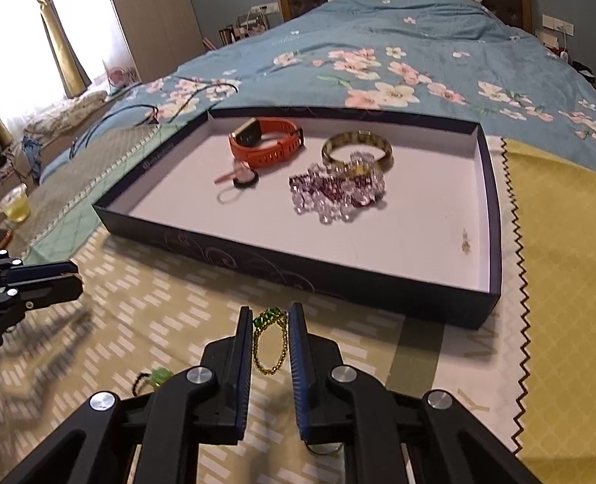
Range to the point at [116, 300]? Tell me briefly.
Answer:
In camera coordinates, the point at [116, 300] has a depth of 192 mm.
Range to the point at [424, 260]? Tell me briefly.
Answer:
In camera coordinates, the point at [424, 260] has a depth of 180 mm.
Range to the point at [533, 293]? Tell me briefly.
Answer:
In camera coordinates, the point at [533, 293] has a depth of 148 mm.
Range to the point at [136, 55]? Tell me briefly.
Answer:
In camera coordinates, the point at [136, 55] has a depth of 1904 mm.
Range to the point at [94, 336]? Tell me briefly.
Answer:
In camera coordinates, the point at [94, 336] has a depth of 172 mm.
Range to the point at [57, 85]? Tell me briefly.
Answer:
In camera coordinates, the point at [57, 85] has a depth of 1700 mm.
